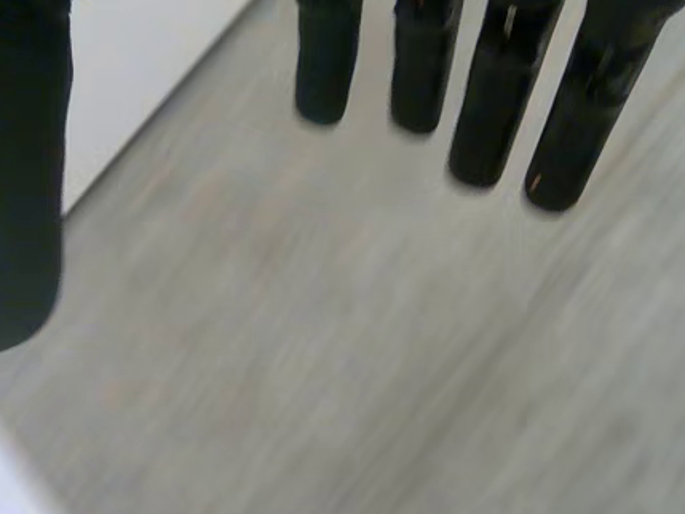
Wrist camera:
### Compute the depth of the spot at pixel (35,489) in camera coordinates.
28.6in

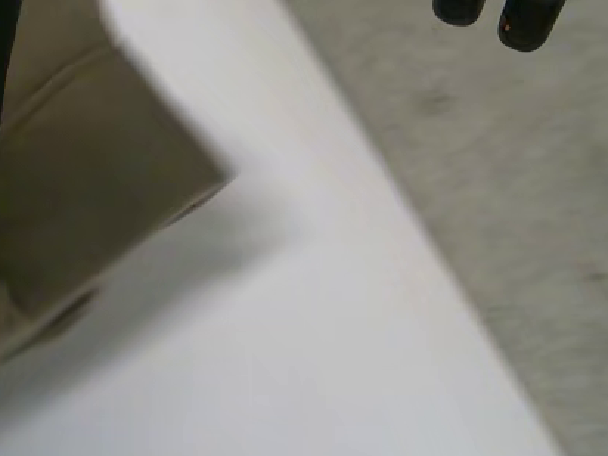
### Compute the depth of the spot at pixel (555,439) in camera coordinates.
21.2in

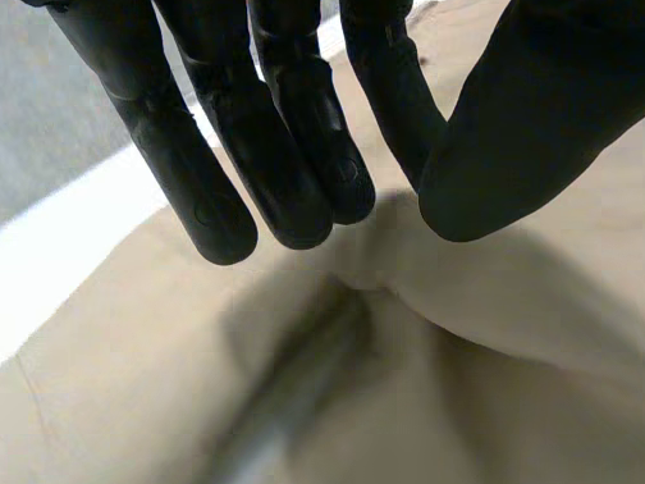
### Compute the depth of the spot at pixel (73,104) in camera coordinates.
27.0in

